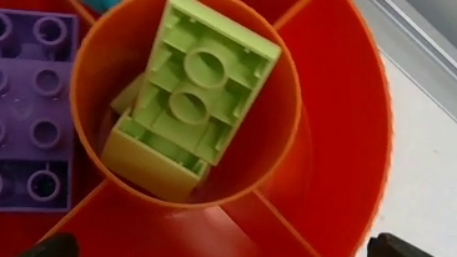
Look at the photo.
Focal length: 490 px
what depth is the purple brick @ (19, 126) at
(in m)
Approx. 0.147 meters.
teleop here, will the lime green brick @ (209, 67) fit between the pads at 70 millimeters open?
Yep.
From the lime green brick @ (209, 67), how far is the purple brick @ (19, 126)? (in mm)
Approx. 61 millimeters.
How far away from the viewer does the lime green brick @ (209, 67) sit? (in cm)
Approx. 13.3 centimeters.
